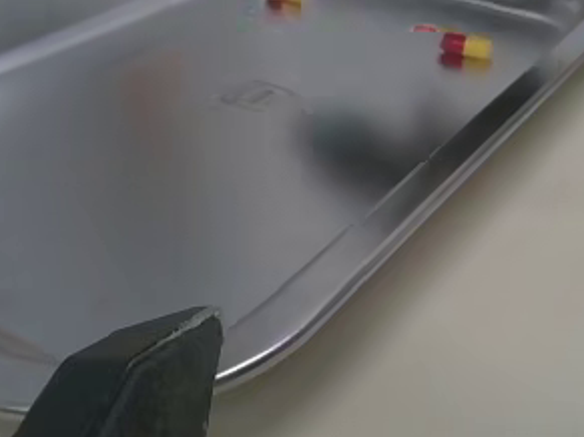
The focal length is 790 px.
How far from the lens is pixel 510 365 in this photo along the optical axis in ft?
0.570

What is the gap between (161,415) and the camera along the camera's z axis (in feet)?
0.271

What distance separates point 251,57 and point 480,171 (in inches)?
4.44

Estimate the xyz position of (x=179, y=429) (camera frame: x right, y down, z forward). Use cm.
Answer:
(-1.2, 2.3, 8.8)

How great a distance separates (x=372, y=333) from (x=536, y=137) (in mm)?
110

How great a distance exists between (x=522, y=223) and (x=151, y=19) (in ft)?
0.649

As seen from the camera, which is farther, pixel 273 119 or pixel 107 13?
pixel 107 13

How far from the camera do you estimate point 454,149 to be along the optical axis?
0.205 m

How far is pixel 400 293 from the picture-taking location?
197 mm

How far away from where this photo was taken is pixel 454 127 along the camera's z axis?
26.2 cm

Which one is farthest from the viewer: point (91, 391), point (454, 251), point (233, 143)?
point (233, 143)

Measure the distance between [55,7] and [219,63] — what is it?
6.9 cm

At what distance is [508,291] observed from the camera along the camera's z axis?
19.5cm

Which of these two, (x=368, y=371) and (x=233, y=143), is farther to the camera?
(x=233, y=143)

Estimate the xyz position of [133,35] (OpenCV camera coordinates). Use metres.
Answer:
(-0.062, -0.073, 0.335)

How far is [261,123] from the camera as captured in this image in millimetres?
270

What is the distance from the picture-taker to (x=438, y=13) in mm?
344

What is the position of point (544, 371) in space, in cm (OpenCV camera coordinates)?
(5.7, 3.5, 17.2)

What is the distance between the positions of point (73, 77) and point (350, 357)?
0.174m

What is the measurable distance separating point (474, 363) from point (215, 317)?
8.9 centimetres

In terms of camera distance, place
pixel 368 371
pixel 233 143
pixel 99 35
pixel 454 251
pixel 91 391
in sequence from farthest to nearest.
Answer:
pixel 99 35 > pixel 233 143 > pixel 454 251 > pixel 368 371 > pixel 91 391

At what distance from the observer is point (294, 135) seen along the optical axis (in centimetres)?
26.3

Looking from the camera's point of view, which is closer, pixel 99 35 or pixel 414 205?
pixel 414 205
